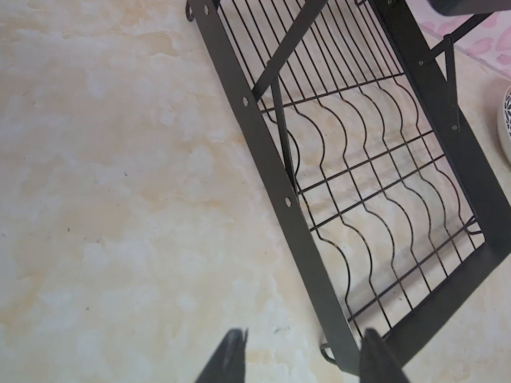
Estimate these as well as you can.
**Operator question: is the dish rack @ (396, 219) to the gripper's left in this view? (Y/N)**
N

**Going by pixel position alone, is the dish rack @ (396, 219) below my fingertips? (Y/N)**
N.

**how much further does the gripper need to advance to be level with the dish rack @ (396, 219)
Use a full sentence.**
The gripper's remaining advance to be level with the dish rack @ (396, 219) is 25.9 centimetres.

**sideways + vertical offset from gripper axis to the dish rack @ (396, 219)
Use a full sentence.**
To line the gripper up with the dish rack @ (396, 219) in its own frame, it should move 12.0 centimetres right and 14.1 centimetres down.

